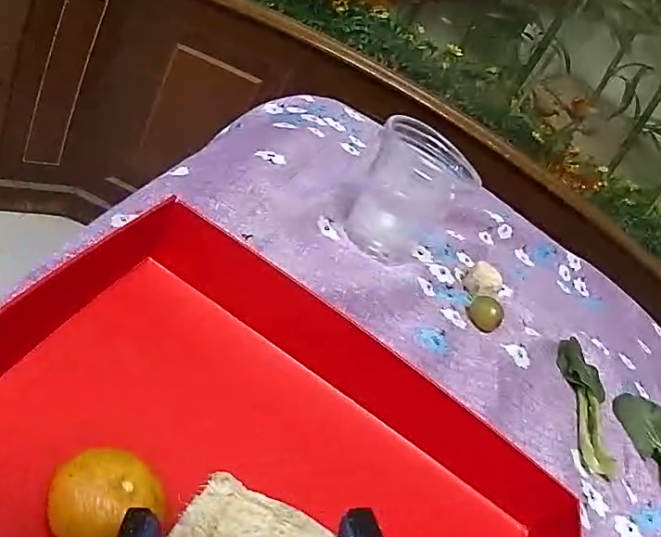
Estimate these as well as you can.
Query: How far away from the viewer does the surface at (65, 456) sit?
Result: 15.1 cm
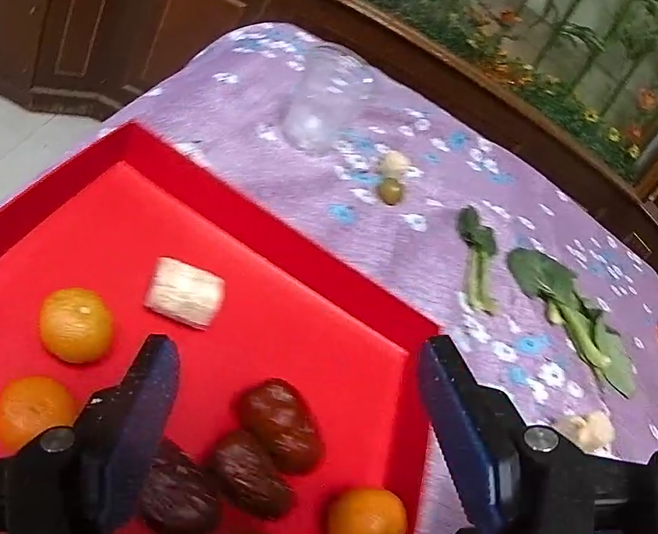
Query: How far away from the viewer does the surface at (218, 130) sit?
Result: 37.0 cm
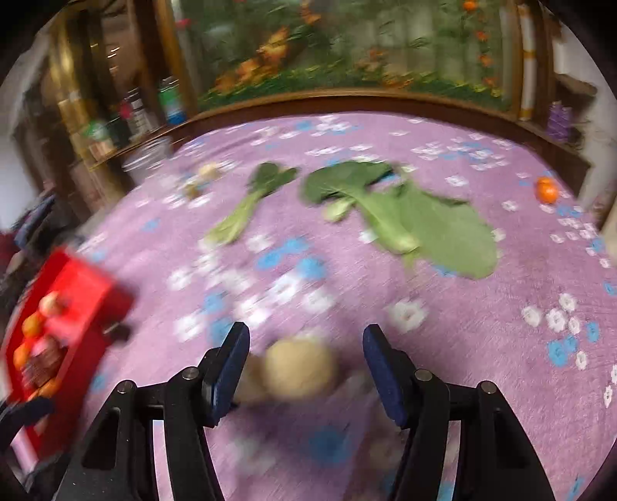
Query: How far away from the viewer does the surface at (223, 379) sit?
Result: 7.5 cm
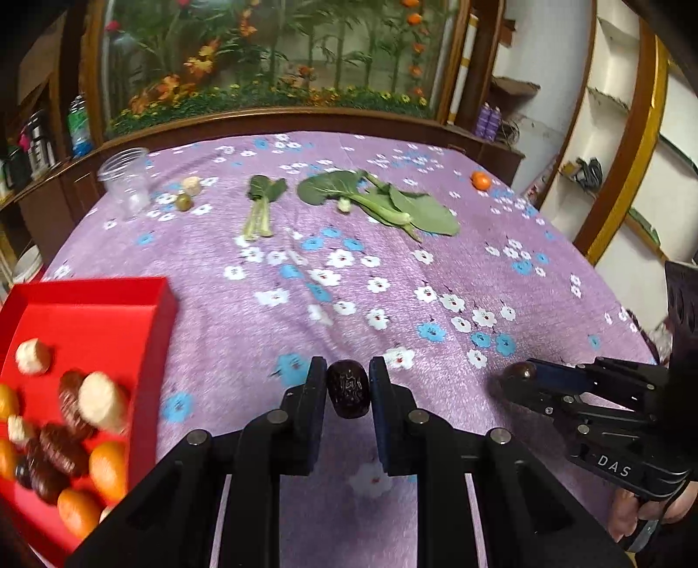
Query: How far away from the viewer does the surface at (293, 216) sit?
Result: 29.4 cm
